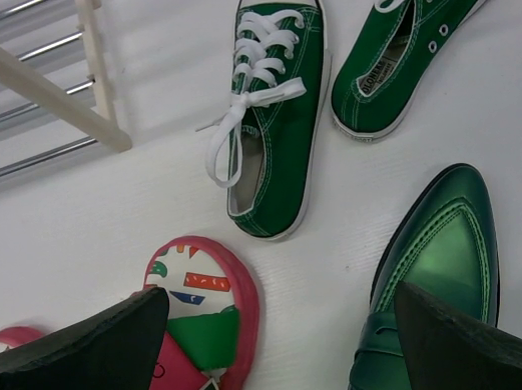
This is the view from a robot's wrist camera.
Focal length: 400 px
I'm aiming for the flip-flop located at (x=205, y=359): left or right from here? Left
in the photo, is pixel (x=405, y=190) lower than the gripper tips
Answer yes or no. No
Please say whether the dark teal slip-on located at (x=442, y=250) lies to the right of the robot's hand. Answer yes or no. Yes
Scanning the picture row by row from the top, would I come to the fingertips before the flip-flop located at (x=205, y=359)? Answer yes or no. Yes
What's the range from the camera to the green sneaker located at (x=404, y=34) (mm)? 326 mm
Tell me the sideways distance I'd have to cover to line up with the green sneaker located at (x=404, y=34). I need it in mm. 98 mm right
